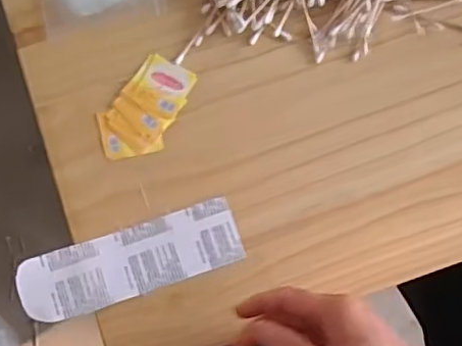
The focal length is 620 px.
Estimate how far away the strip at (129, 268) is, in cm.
49.0
